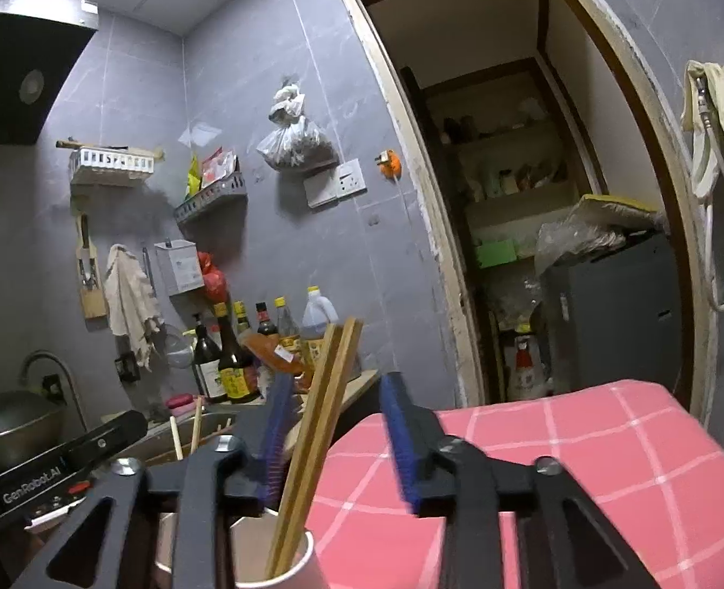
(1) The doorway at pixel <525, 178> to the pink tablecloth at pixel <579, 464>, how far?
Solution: Roughly 193.5 centimetres.
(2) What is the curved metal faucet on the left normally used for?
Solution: Running water for washing
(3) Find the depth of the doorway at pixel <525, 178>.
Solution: Looks like 178.6 centimetres.
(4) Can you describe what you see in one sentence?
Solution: A two-jawed gripper is in front of a pale cup holding wooden chopsticks, beside a pink checked cloth in a grey-tiled kitchen with bottles, wall racks and a doorway to a room with shelves.
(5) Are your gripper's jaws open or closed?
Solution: Open
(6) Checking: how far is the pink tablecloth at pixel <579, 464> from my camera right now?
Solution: Approximately 25.4 centimetres.
